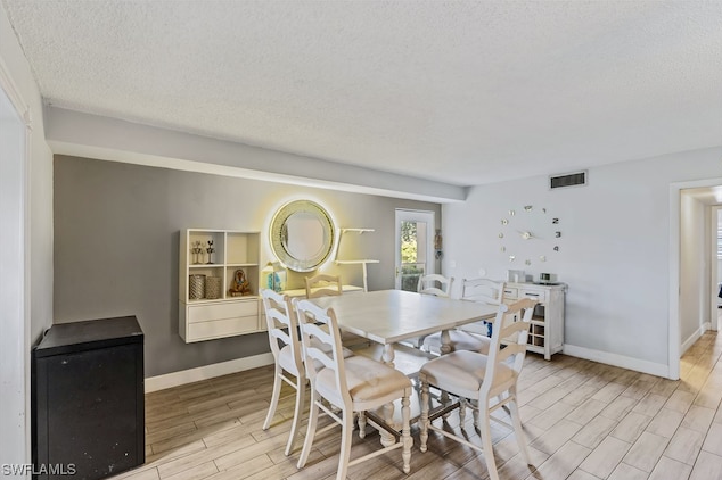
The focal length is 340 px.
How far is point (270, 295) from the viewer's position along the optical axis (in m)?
2.39

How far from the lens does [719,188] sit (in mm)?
3512

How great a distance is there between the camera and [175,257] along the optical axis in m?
3.35

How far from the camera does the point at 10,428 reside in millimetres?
1651

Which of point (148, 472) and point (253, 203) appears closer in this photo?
point (148, 472)

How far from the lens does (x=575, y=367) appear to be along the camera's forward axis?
12.4 ft

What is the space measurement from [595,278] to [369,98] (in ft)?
11.7

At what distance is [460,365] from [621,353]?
280 centimetres

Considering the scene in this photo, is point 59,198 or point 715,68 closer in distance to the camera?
point 715,68

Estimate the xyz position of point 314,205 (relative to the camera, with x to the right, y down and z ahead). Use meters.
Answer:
(-0.58, -0.44, 4.28)

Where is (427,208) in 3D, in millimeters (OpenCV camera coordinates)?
(1116, -523, 5670)

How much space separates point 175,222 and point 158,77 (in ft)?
5.65

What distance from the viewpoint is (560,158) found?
12.0 ft

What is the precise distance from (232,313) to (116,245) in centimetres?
118

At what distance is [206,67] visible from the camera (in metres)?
1.81

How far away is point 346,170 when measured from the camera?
12.9ft

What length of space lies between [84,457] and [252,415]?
3.53 feet

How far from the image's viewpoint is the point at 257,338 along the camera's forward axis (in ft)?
12.6

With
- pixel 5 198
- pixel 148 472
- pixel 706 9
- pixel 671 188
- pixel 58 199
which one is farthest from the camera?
pixel 671 188

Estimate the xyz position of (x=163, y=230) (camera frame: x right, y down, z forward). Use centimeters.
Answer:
(-189, -9, 326)

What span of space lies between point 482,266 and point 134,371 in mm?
4516

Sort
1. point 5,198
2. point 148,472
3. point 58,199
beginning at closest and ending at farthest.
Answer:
point 5,198, point 148,472, point 58,199

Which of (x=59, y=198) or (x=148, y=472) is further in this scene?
(x=59, y=198)
